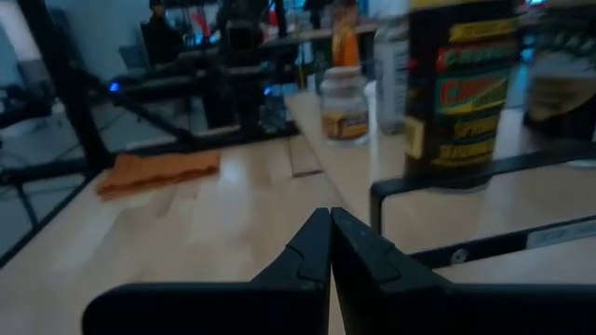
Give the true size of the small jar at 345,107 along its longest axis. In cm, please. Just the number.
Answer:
6.5
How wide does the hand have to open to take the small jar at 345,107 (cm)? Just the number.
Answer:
3.7
